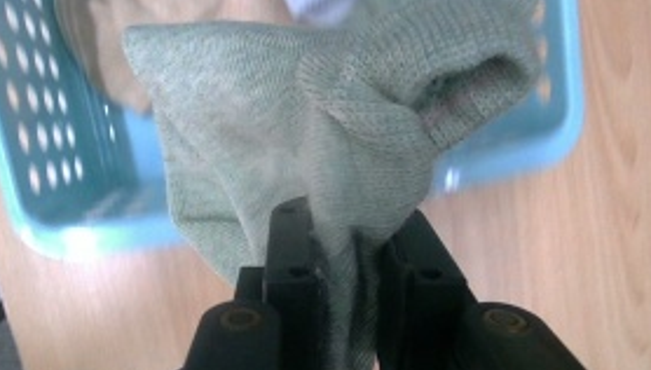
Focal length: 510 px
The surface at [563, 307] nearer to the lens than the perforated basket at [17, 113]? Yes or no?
No.

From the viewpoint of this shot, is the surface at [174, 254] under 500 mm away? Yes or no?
Yes.

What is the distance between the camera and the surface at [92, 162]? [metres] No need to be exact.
0.24 m.

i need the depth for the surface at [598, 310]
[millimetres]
311 mm.

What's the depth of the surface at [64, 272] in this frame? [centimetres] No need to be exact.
25 cm.

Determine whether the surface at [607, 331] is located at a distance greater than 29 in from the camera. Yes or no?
No.

